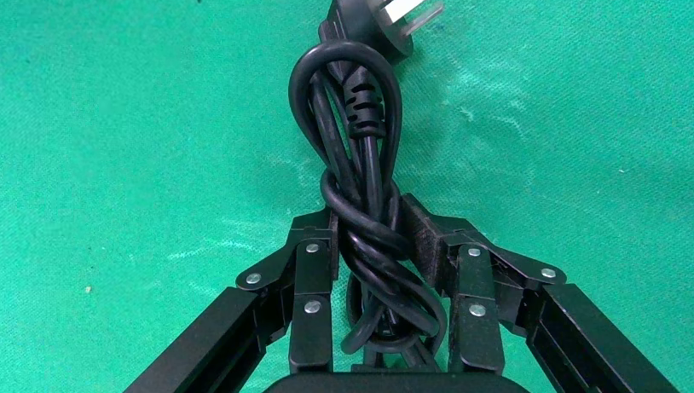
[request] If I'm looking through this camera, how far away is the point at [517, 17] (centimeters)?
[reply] 13.9 centimeters
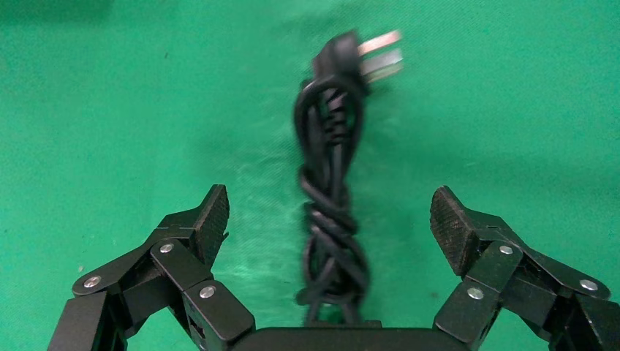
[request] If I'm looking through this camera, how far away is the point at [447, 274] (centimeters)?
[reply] 17.7 centimeters
